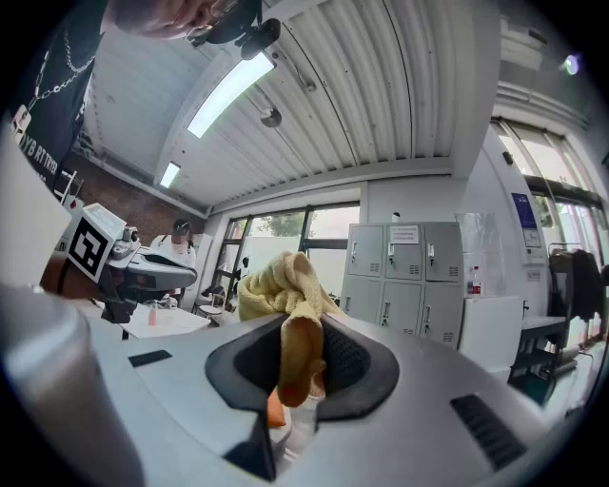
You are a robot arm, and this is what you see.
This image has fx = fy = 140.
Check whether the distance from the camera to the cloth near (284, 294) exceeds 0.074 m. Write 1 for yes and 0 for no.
1
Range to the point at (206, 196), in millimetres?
Estimated at 3402 mm.
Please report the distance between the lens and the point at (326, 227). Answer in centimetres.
The point at (326, 227) sits about 236 cm away.
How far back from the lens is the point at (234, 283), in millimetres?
I'd estimate 2975 mm.
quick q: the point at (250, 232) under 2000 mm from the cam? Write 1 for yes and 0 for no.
0
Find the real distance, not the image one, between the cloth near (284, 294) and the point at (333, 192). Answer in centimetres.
Close to 219 cm.
